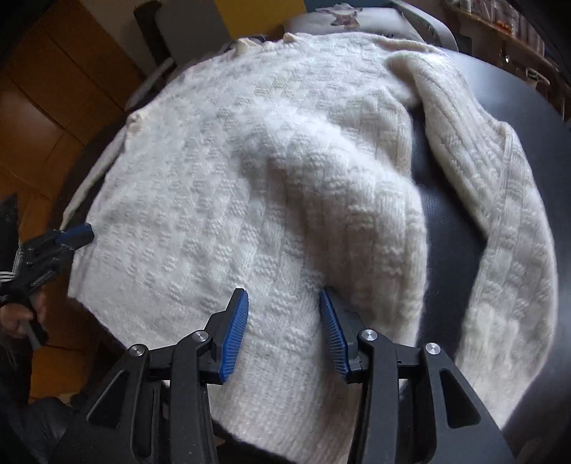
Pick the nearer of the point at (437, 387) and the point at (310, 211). Looking at the point at (437, 387) and the point at (310, 211), what sits nearer the lens is the point at (437, 387).
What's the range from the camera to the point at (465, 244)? The camera's distance to the point at (465, 244) comes out to 0.108 m.
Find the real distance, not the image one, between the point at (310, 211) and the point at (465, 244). Going straight from the point at (310, 211) to the point at (465, 244) covers 0.109 m.
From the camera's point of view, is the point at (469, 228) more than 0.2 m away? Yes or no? No
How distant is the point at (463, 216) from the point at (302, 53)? The real-world distance between the point at (302, 53) and the point at (463, 216) is approximately 0.314 m.
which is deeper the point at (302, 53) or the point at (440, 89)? Out of the point at (302, 53) and the point at (440, 89), the one further from the camera is the point at (302, 53).
